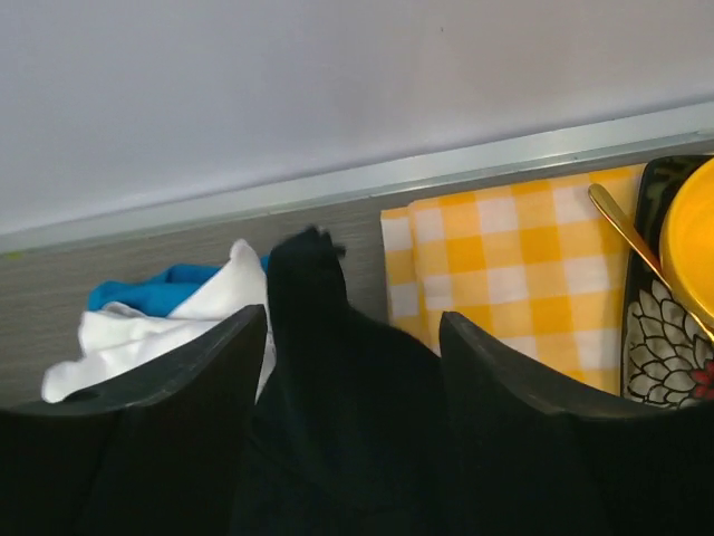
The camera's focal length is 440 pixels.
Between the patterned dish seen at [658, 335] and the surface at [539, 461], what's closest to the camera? the surface at [539, 461]
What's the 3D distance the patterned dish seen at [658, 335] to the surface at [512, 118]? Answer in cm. Around 17.3 cm.
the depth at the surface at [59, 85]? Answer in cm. 25.0 cm from the camera.
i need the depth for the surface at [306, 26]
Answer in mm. 222 mm, roughly.
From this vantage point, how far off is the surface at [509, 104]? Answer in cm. It's roughly 29.9 cm from the lens.
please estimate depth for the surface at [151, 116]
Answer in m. Close to 0.284 m.
